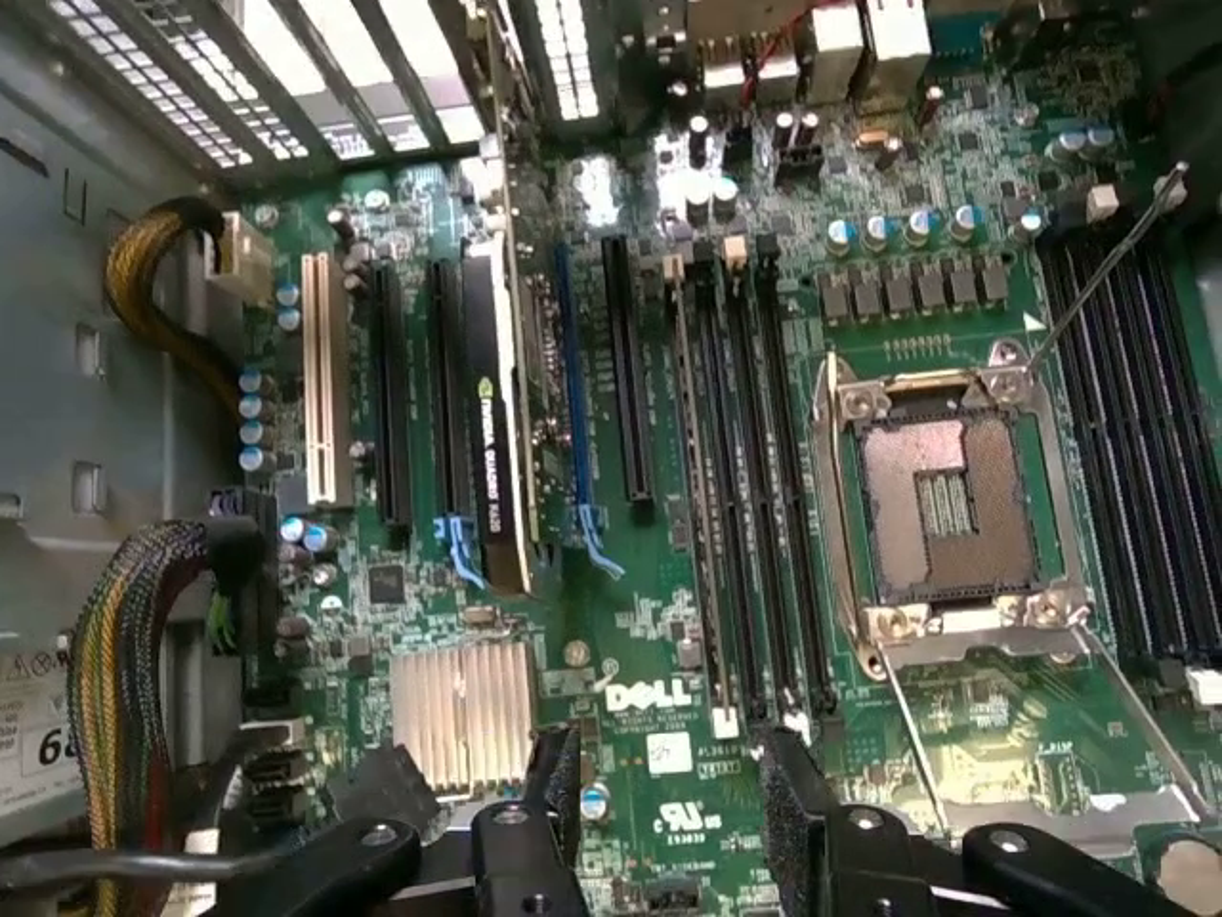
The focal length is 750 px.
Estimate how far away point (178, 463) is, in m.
0.237
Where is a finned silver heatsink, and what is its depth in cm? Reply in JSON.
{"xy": [464, 698], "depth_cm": 23.3}
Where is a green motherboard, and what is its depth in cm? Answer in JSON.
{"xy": [1045, 740], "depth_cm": 22.4}
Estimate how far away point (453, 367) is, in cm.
25.4
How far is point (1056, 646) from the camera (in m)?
0.218
